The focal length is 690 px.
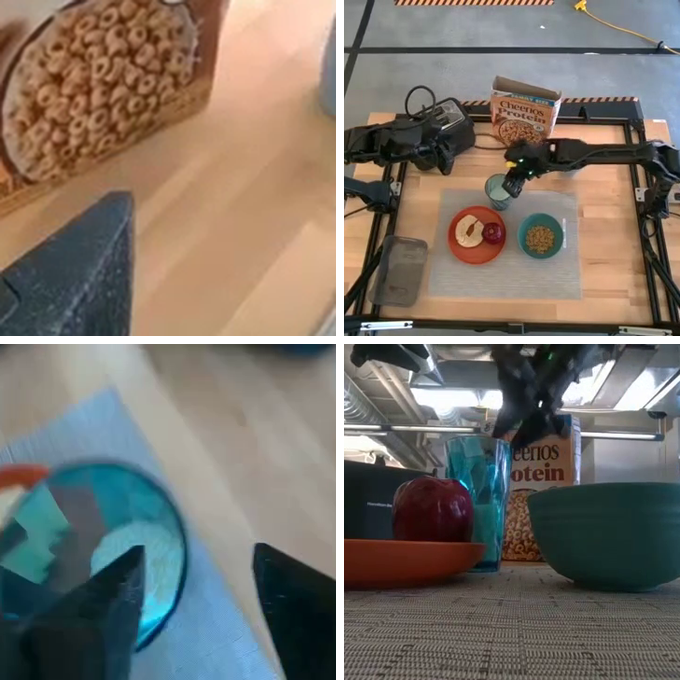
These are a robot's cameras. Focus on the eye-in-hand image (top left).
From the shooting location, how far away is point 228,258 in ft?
1.554

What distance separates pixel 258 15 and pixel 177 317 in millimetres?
298

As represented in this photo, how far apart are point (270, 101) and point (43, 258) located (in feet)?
1.618

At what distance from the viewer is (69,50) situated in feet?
1.333

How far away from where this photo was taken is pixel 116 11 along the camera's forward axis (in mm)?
409

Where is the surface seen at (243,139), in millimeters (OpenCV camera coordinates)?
(58, -23, 533)

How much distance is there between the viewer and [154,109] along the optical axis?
0.497m

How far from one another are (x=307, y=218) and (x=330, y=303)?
0.210 feet

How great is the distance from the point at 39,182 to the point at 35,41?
4.56 inches

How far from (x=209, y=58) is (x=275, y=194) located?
0.111m

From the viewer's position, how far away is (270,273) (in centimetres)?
47.1

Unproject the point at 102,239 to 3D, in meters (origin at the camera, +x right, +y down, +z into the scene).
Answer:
(-0.008, 0.009, 0.087)

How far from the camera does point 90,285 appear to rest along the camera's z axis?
0.245 feet

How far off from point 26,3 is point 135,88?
0.413 feet

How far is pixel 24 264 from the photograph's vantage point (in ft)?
0.261

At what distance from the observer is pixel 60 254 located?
8.3cm

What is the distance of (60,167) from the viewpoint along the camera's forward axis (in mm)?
468

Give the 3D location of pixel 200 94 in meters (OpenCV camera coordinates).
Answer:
(0.025, -0.057, 0.527)
